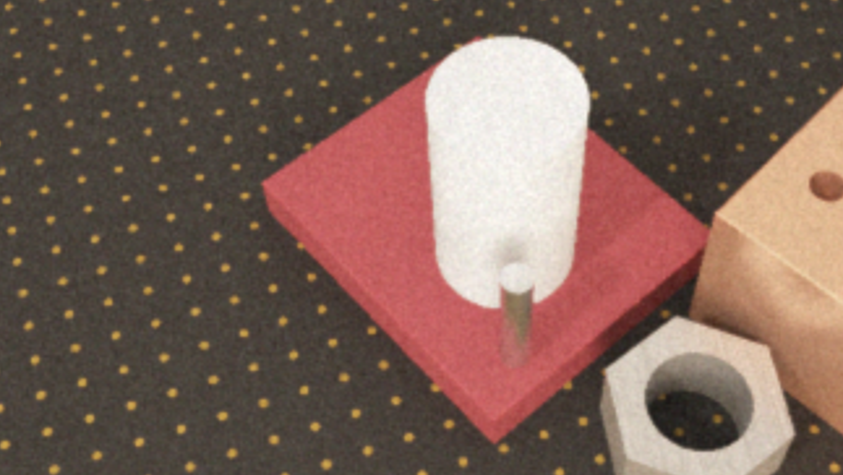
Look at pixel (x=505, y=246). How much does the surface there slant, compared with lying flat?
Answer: 90°.
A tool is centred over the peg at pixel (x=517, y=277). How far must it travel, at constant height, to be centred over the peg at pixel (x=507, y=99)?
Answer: 3.0 centimeters.
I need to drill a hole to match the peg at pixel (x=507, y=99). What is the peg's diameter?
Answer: 3.5 centimeters.
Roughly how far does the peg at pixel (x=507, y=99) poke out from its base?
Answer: 6.0 centimeters.
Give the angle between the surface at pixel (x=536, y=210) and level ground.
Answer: 90°.
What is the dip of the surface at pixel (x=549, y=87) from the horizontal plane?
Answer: 0°.
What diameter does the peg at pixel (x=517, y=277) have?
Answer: 0.8 centimeters.
